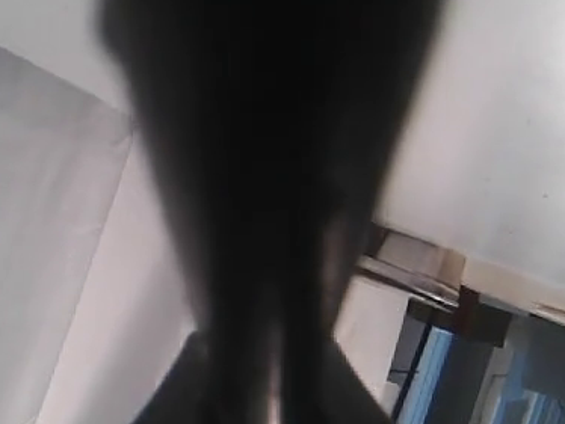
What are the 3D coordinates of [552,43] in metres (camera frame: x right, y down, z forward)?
(0.055, -0.035, 0.155)

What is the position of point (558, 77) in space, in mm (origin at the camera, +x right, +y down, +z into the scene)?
(63, -31, 173)

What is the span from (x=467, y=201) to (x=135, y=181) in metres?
0.461

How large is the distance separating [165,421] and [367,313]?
163.0 cm

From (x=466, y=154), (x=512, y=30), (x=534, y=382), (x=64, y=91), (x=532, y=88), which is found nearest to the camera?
(x=512, y=30)

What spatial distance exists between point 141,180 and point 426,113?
1.913 ft

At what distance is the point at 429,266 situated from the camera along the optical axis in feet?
2.754

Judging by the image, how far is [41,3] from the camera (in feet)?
1.016

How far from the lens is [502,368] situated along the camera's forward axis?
146.69 inches

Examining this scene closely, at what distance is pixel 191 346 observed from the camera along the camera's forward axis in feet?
0.359

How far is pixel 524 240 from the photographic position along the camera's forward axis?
19.13 inches

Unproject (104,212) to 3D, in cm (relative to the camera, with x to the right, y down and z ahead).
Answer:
(-18.4, 0.0, 76.2)

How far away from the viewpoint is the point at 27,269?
2.263 feet

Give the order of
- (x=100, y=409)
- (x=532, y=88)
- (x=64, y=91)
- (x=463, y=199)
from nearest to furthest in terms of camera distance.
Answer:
(x=532, y=88), (x=463, y=199), (x=64, y=91), (x=100, y=409)

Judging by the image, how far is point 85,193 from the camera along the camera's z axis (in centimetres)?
72.6

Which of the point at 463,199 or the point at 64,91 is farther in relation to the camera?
the point at 64,91

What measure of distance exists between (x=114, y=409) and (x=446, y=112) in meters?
0.750

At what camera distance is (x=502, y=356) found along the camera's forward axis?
3680 millimetres

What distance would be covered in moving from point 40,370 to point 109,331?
101 mm

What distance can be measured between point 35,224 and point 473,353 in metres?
3.041

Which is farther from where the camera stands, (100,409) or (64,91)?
(100,409)

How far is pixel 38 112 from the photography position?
0.641 m
